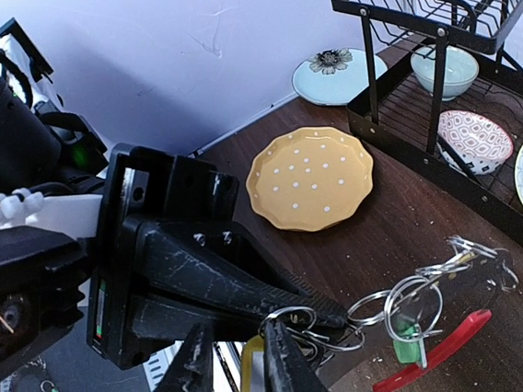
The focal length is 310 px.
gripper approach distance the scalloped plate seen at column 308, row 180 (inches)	14.1
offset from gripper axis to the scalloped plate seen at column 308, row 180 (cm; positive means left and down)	[-11.5, 11.5]
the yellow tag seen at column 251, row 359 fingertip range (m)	0.010
